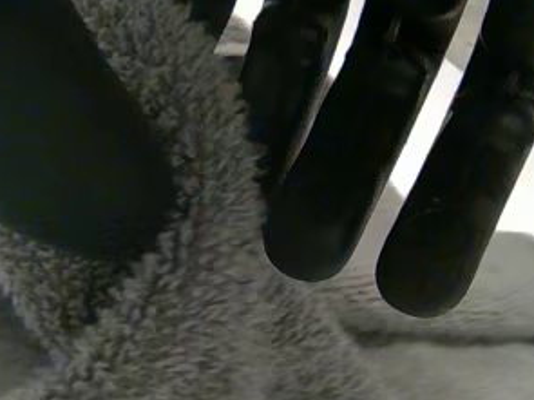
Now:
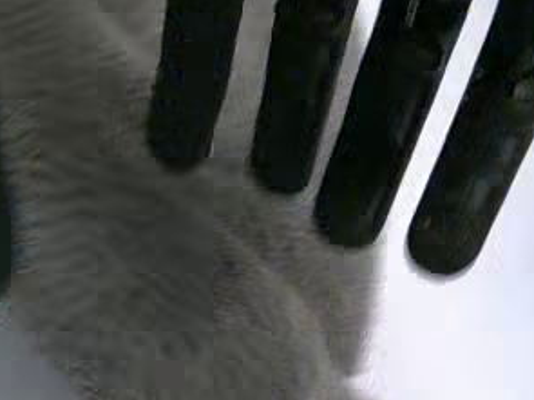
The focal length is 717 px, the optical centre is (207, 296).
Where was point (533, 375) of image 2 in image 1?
out of view
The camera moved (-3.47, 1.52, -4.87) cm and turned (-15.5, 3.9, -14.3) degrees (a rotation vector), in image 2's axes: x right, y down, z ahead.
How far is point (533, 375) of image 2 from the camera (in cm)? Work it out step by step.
Match in image 1: out of view, so can't triangulate
Estimated depth ≈ 34.5 cm
